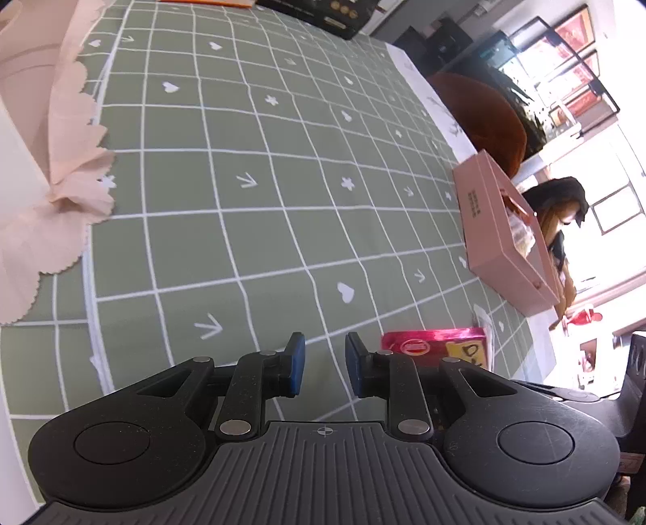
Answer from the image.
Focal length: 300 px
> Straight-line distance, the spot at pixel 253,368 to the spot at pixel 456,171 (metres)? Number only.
0.465
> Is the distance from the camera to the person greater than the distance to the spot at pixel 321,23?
Yes
